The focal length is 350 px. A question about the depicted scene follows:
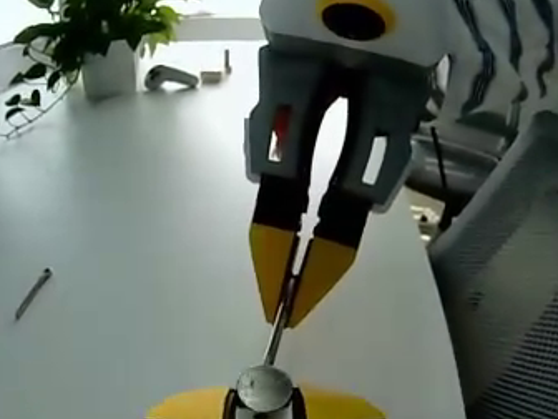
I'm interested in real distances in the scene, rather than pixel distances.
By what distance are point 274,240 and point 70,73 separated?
64.6 cm

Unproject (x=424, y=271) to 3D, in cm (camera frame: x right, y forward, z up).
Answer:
(11.8, 26.4, -4.8)

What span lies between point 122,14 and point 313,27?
67.4 centimetres

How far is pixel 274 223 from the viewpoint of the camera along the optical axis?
15.4 centimetres

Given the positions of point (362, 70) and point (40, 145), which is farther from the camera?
point (40, 145)

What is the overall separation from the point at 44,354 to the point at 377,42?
246mm

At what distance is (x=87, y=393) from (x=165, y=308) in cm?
7.8

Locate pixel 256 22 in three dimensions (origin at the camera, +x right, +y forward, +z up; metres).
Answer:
(-0.132, 2.113, 1.252)

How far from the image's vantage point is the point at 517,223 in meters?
0.221

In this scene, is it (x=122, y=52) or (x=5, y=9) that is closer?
(x=122, y=52)

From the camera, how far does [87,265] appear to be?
245 mm

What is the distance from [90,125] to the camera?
53.1 centimetres

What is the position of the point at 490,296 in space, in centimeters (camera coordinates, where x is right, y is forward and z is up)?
(16.4, 22.9, -6.3)

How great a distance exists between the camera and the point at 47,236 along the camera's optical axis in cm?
27.1

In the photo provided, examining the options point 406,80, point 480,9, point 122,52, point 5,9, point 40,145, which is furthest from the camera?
point 5,9

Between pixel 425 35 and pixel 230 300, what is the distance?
0.193 meters

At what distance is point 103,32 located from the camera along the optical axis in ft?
1.857

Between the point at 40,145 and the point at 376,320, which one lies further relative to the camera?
the point at 40,145

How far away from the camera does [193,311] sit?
21.8cm

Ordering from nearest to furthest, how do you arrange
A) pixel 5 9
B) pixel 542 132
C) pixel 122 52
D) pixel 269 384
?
pixel 269 384 < pixel 542 132 < pixel 122 52 < pixel 5 9

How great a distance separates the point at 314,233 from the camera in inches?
6.01

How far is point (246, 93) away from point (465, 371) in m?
0.633

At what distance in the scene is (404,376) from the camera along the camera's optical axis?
0.601ft
